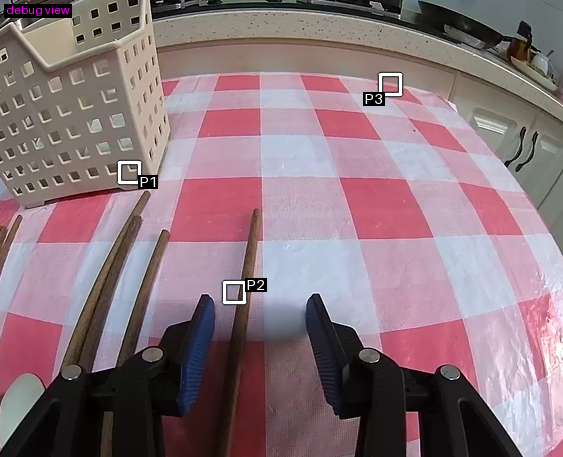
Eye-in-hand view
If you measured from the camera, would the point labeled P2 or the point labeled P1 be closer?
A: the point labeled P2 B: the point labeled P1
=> A: the point labeled P2
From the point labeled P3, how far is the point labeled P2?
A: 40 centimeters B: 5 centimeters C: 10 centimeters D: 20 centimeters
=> A: 40 centimeters
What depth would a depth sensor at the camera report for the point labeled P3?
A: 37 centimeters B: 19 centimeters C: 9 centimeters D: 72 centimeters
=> A: 37 centimeters
